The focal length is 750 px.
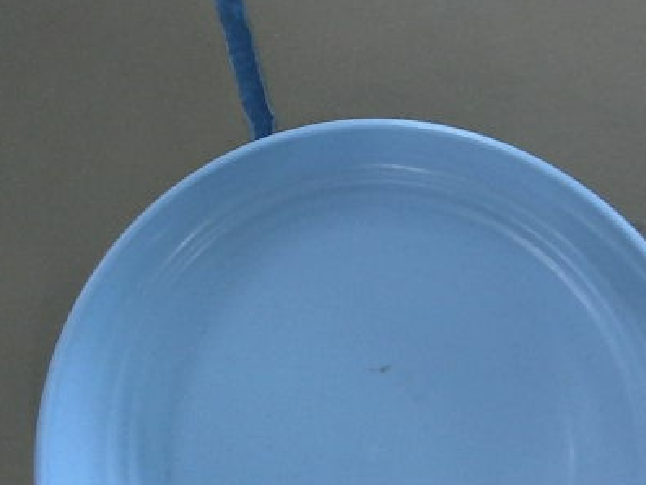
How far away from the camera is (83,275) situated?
0.265 meters

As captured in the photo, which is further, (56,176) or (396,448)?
(56,176)

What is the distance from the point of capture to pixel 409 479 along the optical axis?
239 mm

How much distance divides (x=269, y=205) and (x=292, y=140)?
0.084ft

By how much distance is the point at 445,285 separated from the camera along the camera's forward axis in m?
0.238

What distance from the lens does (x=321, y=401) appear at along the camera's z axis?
9.61 inches

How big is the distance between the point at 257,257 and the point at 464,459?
9.1 cm

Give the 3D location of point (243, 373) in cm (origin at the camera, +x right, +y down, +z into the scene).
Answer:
(-2.6, 4.2, 24.9)

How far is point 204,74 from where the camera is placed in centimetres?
26.0

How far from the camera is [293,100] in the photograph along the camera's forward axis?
0.254 metres

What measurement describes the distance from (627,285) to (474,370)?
0.053 metres

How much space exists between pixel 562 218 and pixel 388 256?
2.19 inches

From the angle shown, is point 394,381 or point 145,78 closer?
point 394,381

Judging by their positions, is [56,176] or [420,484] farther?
[56,176]

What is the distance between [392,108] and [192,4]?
8.0 cm

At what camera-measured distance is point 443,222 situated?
9.34 inches

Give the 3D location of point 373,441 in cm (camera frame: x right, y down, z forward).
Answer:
(1.6, 6.3, 24.1)

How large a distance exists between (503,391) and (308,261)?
74mm

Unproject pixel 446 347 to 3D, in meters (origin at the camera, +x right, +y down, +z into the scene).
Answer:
(0.039, 0.033, 0.238)

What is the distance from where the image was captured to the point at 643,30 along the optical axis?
0.773ft

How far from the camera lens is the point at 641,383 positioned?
0.222 m
